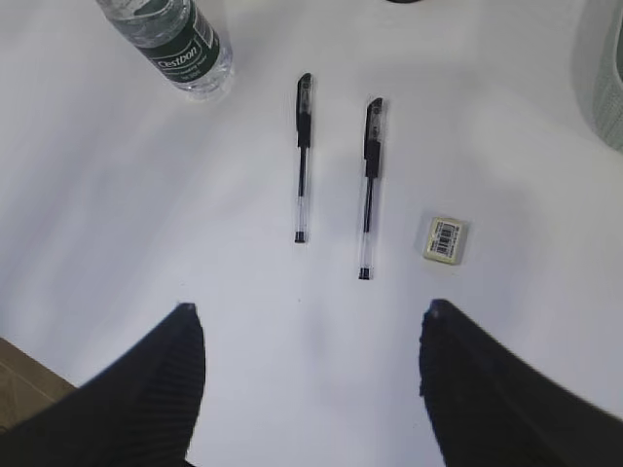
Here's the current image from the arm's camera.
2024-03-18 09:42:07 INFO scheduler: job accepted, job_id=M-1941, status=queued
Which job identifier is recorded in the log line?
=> M-1941
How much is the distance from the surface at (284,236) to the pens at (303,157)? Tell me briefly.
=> 2.7 inches
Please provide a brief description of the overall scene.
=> The photo looks down on a pale, smooth surface on which a few everyday items, including pens and a clear plastic bottle, are spread out. A small block-like object with a printed label lies to the right, and part of a grey-green object is visible at the right edge. Two dark shapes, apparently the fingers of the gripper, extend into the lower part of the view.
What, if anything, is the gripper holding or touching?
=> Nothing.
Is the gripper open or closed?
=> It is open.
